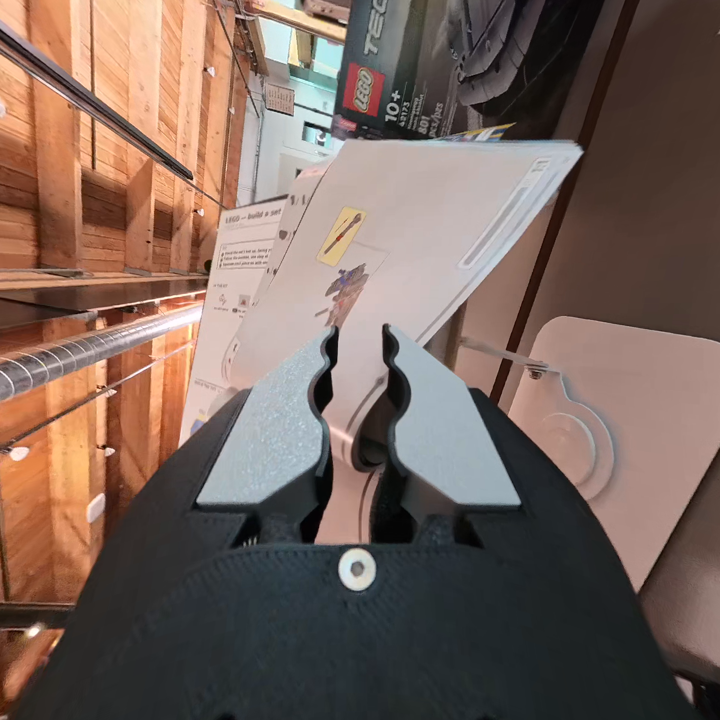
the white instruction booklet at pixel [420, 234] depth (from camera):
0.6 feet
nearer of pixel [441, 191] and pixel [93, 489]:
pixel [441, 191]
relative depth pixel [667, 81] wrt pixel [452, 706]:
0.7 feet
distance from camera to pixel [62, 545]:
11.5 feet
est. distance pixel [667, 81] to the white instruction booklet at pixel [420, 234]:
0.8 feet
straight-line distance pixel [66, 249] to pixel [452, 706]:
12.9 feet
